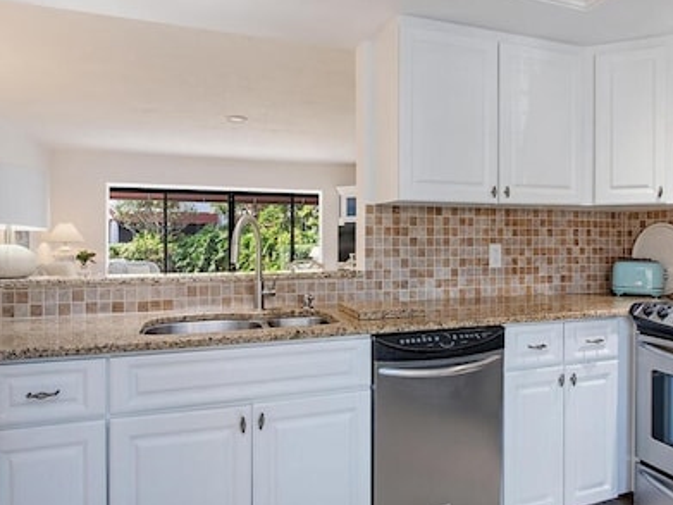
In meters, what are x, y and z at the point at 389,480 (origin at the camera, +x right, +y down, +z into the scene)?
(0.20, 0.83, 1.96)

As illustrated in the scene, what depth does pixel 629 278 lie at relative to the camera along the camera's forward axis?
2694mm

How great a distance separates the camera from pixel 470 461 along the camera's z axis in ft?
6.71

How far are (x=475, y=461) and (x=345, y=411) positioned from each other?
0.59m

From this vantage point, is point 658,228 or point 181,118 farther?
point 181,118

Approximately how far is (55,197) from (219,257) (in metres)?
2.36

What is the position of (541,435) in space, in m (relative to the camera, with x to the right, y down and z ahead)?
(0.86, 0.76, 2.15)

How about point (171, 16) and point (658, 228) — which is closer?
point (171, 16)

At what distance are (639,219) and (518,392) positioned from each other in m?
1.51

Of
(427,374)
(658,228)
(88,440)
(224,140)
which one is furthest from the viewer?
(224,140)

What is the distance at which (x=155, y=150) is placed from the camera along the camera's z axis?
7.59 m

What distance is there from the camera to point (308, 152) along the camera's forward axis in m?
7.51

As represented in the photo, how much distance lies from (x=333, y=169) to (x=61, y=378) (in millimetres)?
7435

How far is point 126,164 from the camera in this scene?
784cm

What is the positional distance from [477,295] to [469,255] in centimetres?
21

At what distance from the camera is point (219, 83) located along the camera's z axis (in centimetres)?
418

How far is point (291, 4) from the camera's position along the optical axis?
215 cm

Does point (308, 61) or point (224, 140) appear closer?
point (308, 61)

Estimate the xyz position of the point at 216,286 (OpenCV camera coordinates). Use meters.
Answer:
(-0.52, 0.15, 2.39)

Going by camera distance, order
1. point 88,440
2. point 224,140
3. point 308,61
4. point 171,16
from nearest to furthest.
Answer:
point 88,440
point 171,16
point 308,61
point 224,140

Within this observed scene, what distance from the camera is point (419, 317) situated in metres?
2.09

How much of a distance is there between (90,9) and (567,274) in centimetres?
266

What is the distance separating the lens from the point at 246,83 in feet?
13.6
